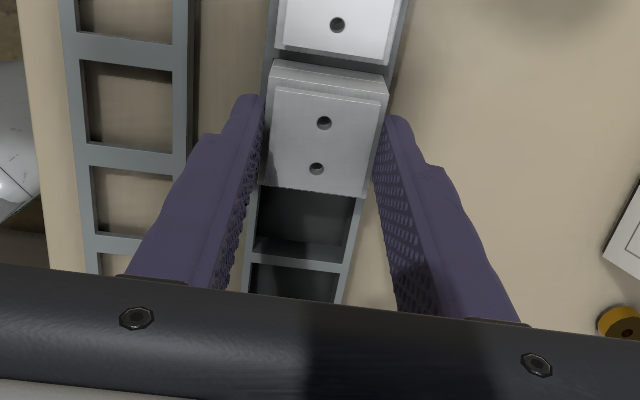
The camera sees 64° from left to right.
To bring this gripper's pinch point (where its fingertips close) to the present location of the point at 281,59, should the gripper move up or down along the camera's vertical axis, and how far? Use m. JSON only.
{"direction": "up", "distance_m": 0.030}

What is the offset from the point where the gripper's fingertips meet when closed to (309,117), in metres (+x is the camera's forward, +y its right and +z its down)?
(-0.020, -0.004, -0.003)

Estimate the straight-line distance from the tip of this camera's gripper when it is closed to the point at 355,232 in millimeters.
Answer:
63

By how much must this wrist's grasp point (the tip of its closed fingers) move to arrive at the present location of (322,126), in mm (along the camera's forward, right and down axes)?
(-14, 1, -1)

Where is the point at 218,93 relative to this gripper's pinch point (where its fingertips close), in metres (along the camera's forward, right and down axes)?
(0.038, -0.049, -0.024)

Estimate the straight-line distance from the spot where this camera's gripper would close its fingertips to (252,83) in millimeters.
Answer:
56

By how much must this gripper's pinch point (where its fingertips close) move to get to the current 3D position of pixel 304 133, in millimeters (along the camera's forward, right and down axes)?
(-17, -6, 2)

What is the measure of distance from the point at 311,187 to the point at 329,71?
0.047 meters

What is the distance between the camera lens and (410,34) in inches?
9.09

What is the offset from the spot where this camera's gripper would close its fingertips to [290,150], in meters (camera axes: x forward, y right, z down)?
(-0.013, -0.011, 0.008)

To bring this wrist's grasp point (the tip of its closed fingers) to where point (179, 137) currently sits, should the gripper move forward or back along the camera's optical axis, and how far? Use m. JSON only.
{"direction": "forward", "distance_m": 0.035}

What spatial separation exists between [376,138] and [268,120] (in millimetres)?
42

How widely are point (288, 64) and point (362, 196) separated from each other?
61mm

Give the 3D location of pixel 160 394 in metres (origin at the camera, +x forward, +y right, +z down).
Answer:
(0.064, -0.020, 0.024)

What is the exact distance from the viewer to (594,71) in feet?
0.784

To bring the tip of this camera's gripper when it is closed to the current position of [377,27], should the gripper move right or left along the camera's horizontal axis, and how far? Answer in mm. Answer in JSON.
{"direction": "right", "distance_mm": 21}

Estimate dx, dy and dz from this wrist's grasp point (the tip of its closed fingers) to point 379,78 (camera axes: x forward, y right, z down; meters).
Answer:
(-0.002, 0.024, -0.021)

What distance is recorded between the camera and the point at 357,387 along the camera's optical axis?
6.7cm

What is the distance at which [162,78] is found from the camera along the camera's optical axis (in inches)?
9.48

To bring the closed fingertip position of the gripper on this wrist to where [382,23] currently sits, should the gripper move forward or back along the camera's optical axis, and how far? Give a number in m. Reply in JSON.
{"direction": "back", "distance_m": 0.019}
